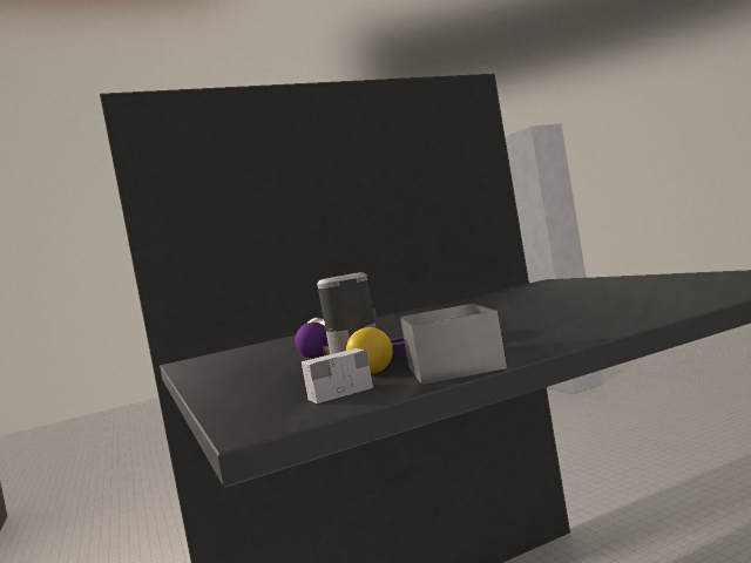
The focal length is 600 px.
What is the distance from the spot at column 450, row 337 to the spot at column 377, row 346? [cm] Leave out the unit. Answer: 11.0
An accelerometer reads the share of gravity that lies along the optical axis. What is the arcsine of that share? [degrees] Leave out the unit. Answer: 3
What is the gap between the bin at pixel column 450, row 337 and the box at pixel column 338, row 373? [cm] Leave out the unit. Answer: 5.0
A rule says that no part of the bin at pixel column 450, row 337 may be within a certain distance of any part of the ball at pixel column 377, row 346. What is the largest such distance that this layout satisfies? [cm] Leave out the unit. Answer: 1.6
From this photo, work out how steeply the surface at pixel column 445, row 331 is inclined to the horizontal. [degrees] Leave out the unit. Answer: 90
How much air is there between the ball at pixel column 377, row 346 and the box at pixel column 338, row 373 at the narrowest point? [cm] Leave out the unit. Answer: 2.9
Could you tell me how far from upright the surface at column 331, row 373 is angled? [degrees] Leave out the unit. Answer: 0
